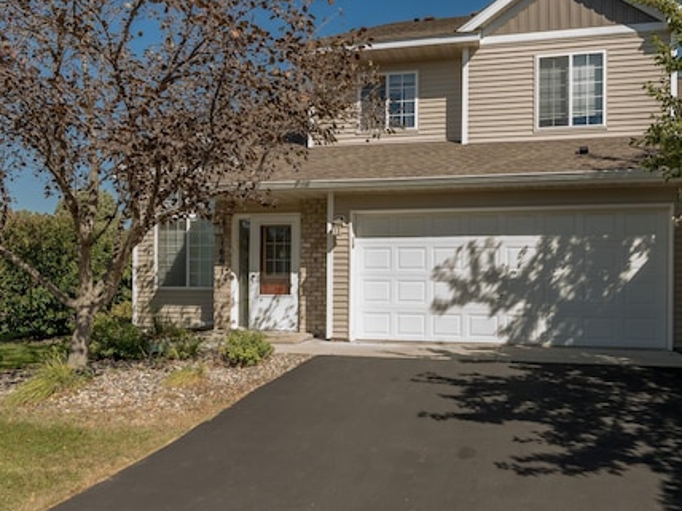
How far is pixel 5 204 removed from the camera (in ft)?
25.2

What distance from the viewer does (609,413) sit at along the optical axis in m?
5.87

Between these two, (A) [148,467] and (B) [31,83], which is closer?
(A) [148,467]

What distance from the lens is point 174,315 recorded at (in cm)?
1312

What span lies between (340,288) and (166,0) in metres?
5.75

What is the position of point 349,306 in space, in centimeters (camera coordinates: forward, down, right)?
(1055, 95, 19)

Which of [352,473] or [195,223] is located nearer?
[352,473]

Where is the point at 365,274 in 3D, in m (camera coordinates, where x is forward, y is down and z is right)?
(10.67, 0.36, 0.49)

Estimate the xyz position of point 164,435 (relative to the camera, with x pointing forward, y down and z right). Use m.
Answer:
(5.89, 1.82, -1.76)

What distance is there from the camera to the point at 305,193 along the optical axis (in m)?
10.7

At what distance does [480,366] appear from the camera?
820cm

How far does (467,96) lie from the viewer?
37.5ft

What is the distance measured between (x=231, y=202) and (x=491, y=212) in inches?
180

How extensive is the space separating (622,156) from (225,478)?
8.23 m

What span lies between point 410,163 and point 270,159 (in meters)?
2.62

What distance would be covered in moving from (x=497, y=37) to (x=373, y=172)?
13.4 ft

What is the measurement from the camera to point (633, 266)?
916 cm

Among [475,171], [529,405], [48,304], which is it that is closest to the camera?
[529,405]

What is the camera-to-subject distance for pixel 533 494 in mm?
4133

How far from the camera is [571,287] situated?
31.0 feet

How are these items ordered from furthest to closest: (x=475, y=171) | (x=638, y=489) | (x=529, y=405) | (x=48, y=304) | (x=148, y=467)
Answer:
(x=48, y=304) > (x=475, y=171) > (x=529, y=405) > (x=148, y=467) > (x=638, y=489)

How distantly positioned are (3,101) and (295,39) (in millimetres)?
3374

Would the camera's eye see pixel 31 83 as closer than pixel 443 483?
No
